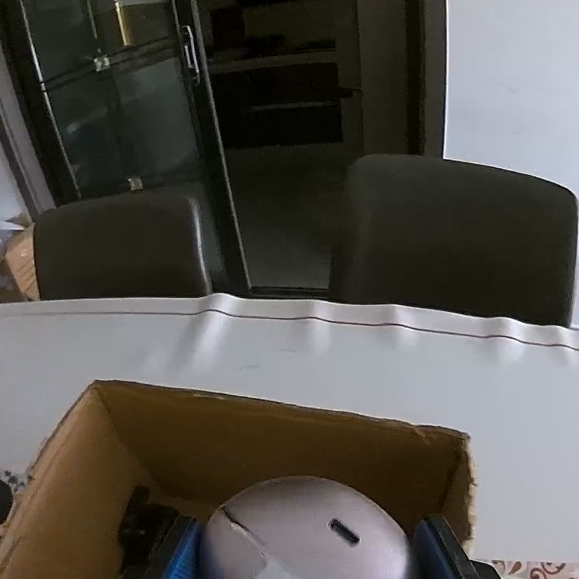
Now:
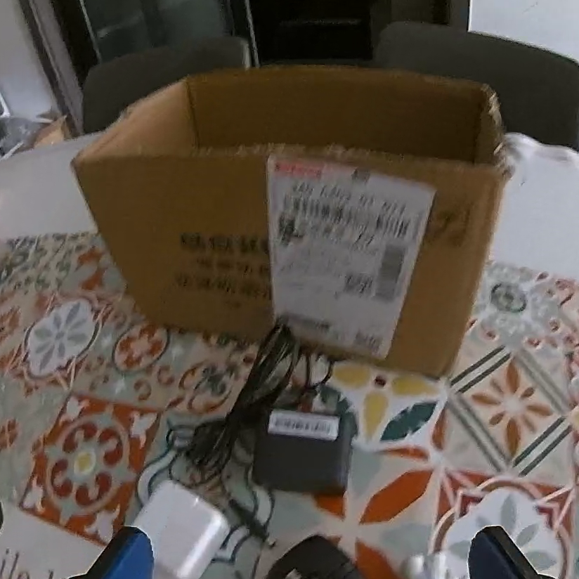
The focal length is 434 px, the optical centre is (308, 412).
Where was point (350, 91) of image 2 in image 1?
[293, 432]
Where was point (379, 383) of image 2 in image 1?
out of view
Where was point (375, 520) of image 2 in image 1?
out of view
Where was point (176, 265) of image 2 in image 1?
out of view
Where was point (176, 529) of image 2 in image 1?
out of view
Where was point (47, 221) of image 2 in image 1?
out of view
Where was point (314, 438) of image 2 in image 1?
out of view
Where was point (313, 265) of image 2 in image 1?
out of view
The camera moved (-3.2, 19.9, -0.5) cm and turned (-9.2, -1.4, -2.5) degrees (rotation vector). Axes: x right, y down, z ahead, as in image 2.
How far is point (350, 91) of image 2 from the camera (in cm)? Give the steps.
Same point in image 1: (293, 432)
Lens distortion: too large to triangulate
Depth by eye ≈ 24.4 cm
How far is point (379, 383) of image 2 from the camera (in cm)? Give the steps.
Same point in image 1: out of view, so can't triangulate
Depth by eye ≈ 28.3 cm
